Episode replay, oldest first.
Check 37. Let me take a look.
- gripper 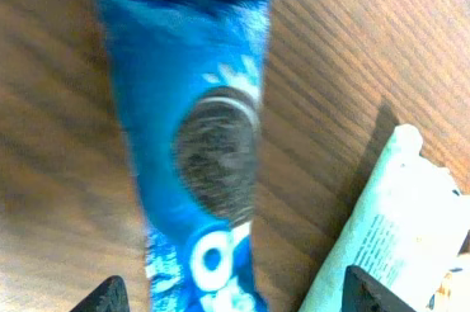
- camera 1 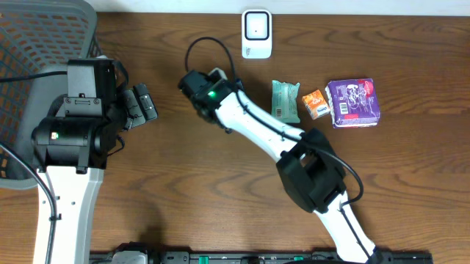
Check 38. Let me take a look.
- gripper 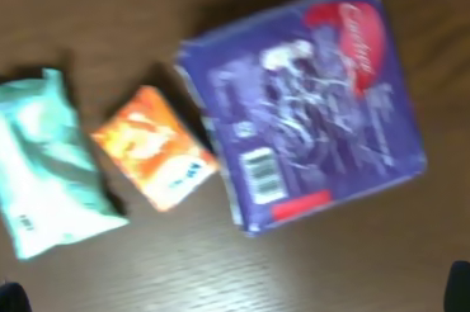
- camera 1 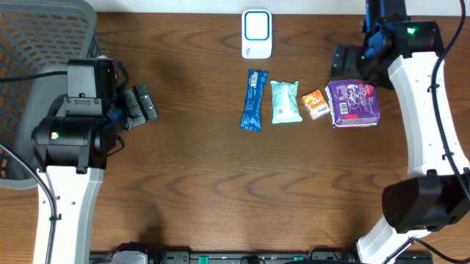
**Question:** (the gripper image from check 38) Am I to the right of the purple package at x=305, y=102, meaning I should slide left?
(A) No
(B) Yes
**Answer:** (A)

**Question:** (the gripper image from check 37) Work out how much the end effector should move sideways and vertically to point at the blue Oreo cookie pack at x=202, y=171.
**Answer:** 1 cm left, 2 cm up

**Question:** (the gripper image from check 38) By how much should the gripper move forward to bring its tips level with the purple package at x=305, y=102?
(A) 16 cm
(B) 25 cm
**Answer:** (A)

